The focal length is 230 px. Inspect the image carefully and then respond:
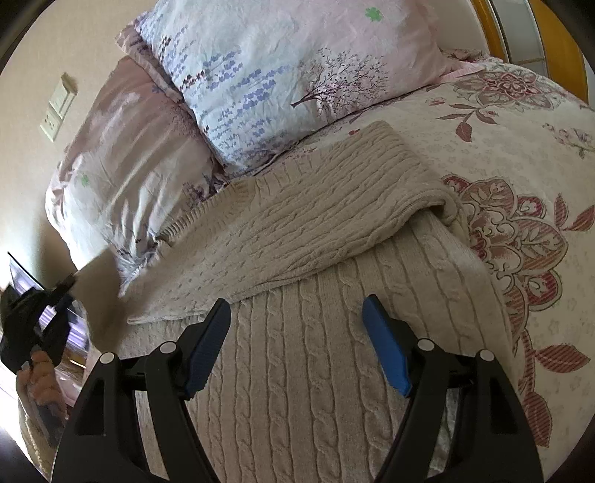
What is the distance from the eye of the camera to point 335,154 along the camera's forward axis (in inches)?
8.40

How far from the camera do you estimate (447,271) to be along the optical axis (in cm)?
9.7

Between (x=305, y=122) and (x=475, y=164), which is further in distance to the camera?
(x=305, y=122)

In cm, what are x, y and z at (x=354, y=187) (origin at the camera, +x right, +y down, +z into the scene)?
(4.4, -4.1, 16.9)

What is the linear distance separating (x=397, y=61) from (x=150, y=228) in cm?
44.9

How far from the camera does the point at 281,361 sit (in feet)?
0.368

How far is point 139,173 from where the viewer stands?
0.957ft

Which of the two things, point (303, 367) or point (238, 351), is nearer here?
point (303, 367)

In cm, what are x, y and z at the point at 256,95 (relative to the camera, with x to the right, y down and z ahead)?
(-5.3, -19.0, 25.2)

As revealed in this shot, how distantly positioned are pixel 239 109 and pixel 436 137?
24.3 cm

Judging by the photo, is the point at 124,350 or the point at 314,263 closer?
the point at 314,263

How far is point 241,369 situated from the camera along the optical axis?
12.2 centimetres

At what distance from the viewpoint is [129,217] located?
1.034 feet

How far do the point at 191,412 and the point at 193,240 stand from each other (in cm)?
22.5

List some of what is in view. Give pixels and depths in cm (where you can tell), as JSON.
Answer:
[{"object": "floral bedspread", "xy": [521, 156]}, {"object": "beige cable-knit sweater", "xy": [298, 253]}, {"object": "mauve pillow", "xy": [134, 156], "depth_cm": 27.9}, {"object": "printed white-pink pillow", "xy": [283, 67], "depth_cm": 22.6}]

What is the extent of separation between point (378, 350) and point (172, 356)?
8.1 centimetres

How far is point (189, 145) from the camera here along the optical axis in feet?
1.009

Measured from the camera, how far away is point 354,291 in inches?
4.70
